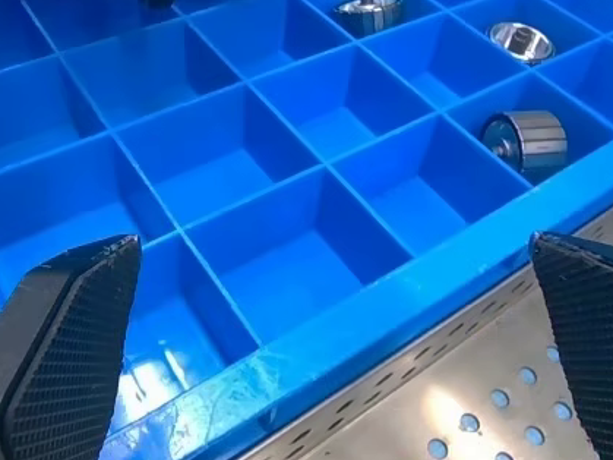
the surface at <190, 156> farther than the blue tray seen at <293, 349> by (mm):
88
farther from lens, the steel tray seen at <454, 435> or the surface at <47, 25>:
surface at <47, 25>
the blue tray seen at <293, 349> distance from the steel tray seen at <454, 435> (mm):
82
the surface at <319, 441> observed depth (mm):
180
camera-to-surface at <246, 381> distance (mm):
129
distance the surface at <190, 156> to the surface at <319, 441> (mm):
114
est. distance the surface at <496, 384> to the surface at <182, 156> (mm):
139
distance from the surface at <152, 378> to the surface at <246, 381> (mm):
67
